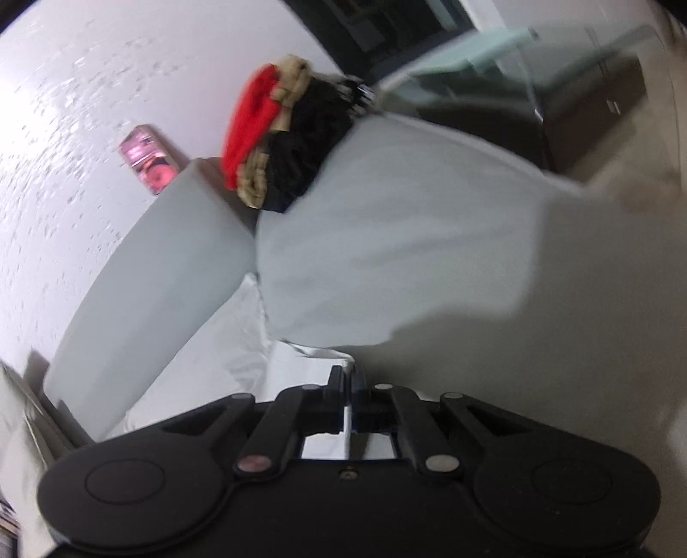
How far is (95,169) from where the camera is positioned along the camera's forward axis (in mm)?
518

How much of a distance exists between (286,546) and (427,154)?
299mm

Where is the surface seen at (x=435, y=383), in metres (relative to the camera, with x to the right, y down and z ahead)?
(0.043, 0.044, 0.153)

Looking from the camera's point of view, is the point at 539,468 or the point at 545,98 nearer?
the point at 539,468

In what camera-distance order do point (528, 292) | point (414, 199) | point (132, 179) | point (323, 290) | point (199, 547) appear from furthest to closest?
point (132, 179) → point (323, 290) → point (414, 199) → point (528, 292) → point (199, 547)

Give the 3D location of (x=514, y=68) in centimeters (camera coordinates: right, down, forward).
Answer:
(26.2, -36.4, 36.2)

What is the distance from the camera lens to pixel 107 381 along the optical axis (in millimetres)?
614

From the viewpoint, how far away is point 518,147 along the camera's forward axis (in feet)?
1.17

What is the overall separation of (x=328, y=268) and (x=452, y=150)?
6.18 inches

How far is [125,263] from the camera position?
0.55 meters

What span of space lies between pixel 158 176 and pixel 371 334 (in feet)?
2.08

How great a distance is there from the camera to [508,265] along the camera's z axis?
16.0 cm

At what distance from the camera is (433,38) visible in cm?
63.3

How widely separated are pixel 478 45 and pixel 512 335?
69.1 cm

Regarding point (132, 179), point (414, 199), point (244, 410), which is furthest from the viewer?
point (132, 179)

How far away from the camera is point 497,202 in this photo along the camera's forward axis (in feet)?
0.62

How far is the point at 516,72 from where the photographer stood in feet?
1.16

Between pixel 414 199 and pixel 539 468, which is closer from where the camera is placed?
pixel 539 468

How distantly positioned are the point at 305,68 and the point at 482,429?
0.47 m

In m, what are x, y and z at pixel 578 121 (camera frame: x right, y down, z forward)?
(0.316, -0.243, 0.308)

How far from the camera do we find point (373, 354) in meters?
0.19

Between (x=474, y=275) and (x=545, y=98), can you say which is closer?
(x=474, y=275)

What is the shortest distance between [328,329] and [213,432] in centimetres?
17.8
